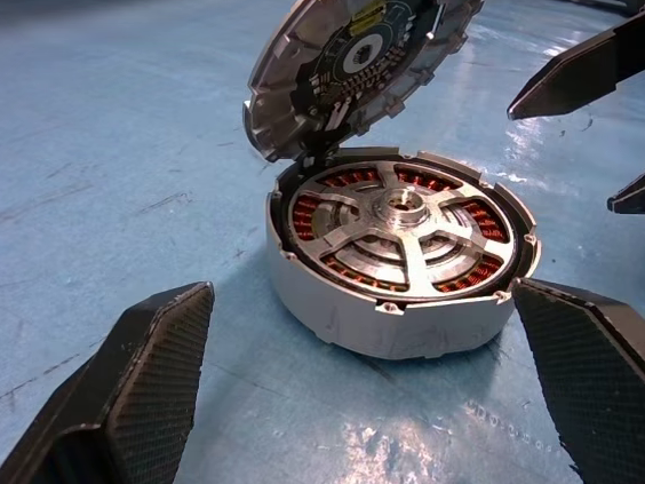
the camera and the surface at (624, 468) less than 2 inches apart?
no
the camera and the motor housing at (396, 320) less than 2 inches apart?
no
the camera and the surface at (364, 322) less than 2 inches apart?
no
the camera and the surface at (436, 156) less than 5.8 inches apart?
no
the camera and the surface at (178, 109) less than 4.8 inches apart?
no
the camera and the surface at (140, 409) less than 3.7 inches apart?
yes
